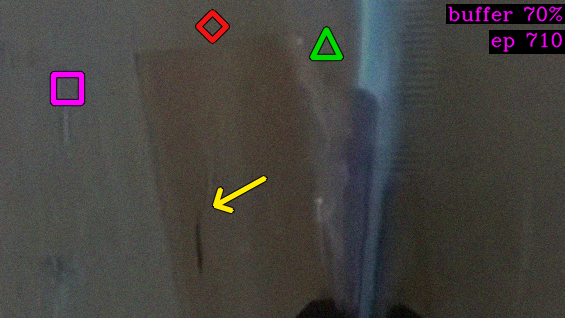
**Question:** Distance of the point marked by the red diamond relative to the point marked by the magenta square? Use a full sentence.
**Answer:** The Euclidean distance from the point marked by the magenta square to the point marked by the red diamond measures 0.025 m.

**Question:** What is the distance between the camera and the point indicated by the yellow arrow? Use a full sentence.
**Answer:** Relative to the camera, the point indicated by the yellow arrow sits at a depth of 0.101 m.

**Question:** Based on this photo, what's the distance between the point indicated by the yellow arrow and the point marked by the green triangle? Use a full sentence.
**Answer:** The distance separating the point indicated by the yellow arrow and the point marked by the green triangle is roughly 0.031 m.

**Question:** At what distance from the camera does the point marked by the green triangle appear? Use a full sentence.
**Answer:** The point marked by the green triangle sits 0.098 m from the camera.

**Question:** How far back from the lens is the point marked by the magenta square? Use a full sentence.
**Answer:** The camera sees the point marked by the magenta square at a depth of 0.100 m.

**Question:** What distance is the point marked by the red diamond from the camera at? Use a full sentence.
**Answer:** Along the camera's viewing axis, the point marked by the red diamond is 0.099 m out.

